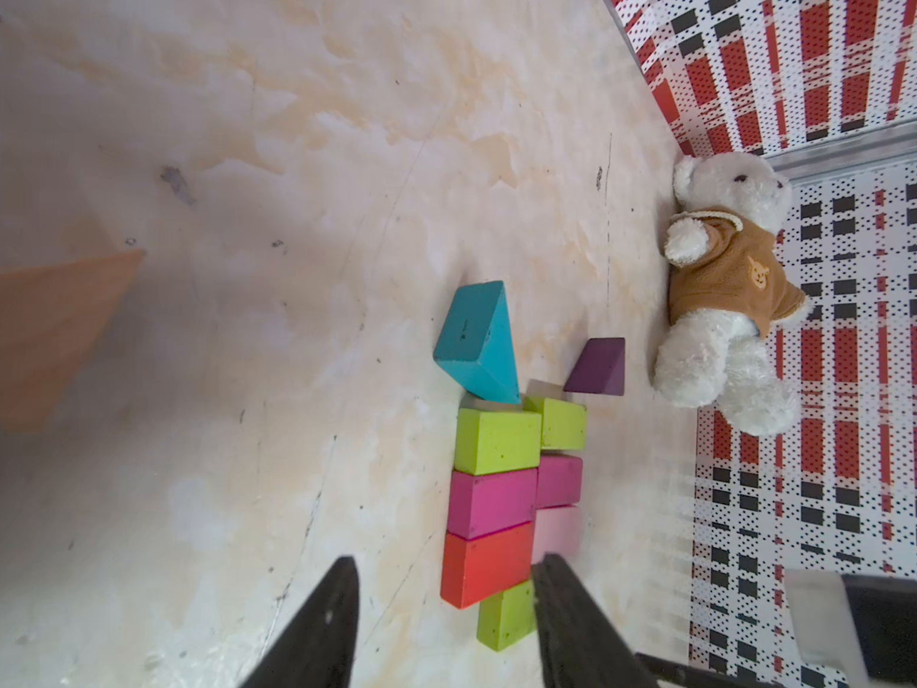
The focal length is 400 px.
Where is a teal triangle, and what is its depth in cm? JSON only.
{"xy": [476, 342], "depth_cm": 18.1}
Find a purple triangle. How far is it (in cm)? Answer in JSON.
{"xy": [598, 369], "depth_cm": 29.1}
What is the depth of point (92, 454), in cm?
10.5
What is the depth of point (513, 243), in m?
0.24
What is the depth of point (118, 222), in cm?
10.8
